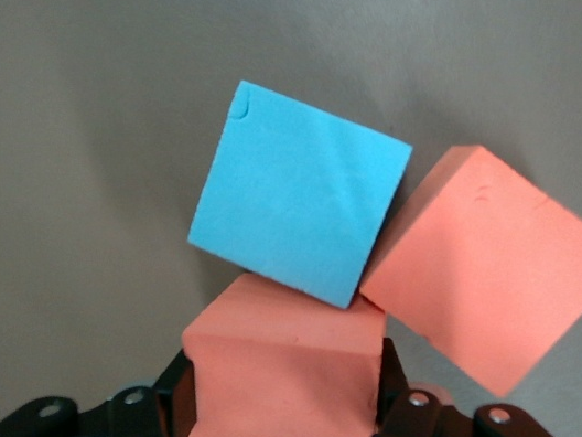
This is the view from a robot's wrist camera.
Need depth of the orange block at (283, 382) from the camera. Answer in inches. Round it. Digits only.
5

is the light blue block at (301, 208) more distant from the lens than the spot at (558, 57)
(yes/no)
no

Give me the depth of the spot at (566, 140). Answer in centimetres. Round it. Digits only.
18

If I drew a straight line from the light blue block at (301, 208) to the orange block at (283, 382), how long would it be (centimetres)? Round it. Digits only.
5

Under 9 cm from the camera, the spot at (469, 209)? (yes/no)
no

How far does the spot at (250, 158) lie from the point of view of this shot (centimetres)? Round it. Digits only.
14

